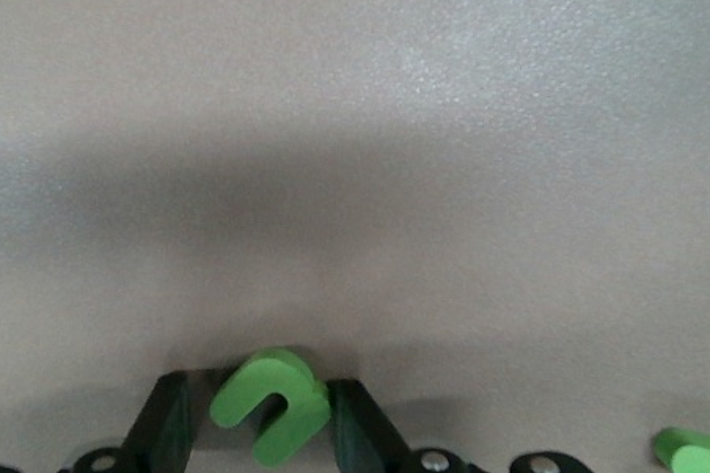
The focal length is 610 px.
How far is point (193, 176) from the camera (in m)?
0.147
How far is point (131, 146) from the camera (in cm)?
14.8
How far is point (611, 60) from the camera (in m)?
0.136
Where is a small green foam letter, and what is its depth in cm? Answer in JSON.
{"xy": [274, 371], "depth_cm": 14.2}
